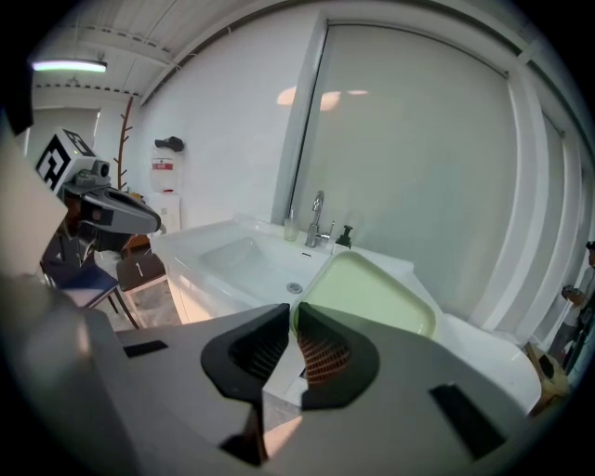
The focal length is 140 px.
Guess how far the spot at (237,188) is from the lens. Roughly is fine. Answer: Around 32 inches
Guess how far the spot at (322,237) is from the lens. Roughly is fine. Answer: Around 25 inches
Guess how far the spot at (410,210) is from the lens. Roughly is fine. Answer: Around 26 inches
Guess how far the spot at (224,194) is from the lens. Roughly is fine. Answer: Around 34 inches
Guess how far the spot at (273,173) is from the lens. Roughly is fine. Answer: Around 28 inches
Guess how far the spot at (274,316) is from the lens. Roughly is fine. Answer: Around 3 inches
